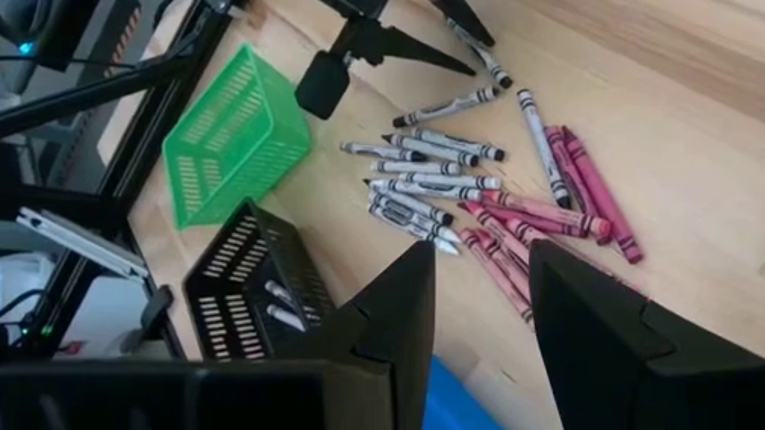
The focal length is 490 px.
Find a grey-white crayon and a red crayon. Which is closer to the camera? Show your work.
Grey-white crayon: at (526, 100), depth: about 32.4 cm
Red crayon: at (603, 199), depth: about 28.0 cm
Depths: 28.0 < 32.4
Closer: red crayon
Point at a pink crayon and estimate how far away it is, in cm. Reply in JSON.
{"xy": [576, 220], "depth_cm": 27.9}
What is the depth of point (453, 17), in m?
0.336
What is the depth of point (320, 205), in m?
0.426
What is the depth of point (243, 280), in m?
0.448
